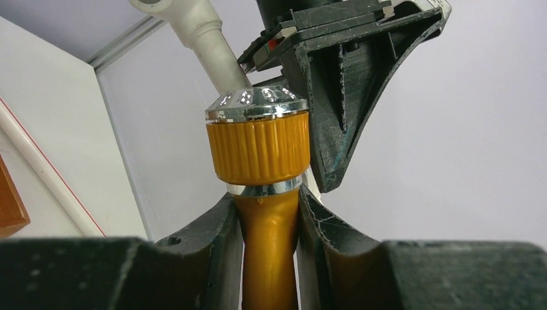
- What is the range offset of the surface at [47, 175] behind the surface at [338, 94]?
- approx. 297 millimetres
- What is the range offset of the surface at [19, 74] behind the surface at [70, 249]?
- approx. 487 millimetres
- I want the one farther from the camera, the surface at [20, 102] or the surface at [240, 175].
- the surface at [20, 102]
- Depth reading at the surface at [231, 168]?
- approx. 97 millimetres
